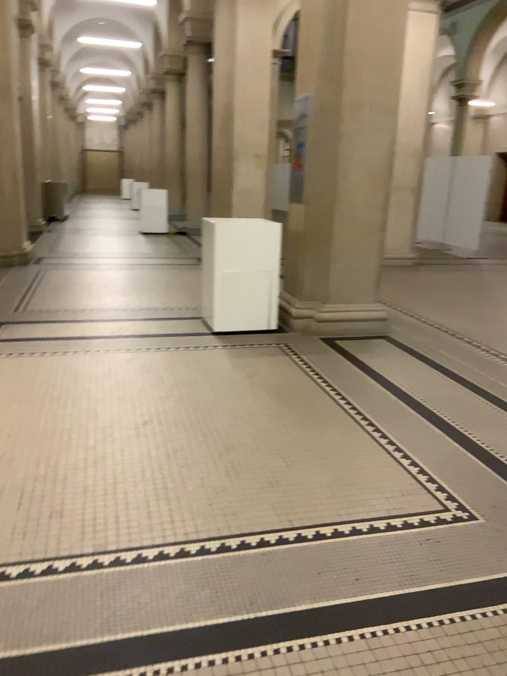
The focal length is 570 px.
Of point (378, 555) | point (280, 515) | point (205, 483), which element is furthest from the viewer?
point (205, 483)

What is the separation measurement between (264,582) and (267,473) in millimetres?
765

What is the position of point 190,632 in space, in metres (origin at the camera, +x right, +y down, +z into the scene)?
(-0.20, 0.92, 1.77)

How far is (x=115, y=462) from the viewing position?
2.79 m

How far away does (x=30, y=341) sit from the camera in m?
4.65

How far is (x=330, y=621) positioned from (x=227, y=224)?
3690 mm

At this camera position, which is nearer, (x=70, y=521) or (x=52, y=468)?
(x=70, y=521)

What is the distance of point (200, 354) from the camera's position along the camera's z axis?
14.8 feet

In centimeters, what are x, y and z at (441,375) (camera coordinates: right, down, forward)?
(141, 28, 422)

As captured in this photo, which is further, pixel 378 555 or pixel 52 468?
pixel 52 468

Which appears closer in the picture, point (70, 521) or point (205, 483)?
point (70, 521)

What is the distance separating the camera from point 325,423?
3.35 m

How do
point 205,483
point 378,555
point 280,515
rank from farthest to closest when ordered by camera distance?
point 205,483, point 280,515, point 378,555

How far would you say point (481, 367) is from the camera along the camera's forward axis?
4.42 metres

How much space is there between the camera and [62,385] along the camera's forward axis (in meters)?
3.76

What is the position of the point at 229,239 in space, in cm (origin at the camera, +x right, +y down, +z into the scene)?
(-21, -85, 492)

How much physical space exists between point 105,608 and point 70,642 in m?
0.16

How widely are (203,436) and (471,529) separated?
143 centimetres

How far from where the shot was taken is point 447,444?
3129mm

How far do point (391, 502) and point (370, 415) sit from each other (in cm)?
98

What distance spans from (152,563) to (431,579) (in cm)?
102

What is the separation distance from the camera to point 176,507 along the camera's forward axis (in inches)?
96.1

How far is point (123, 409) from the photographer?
342 centimetres
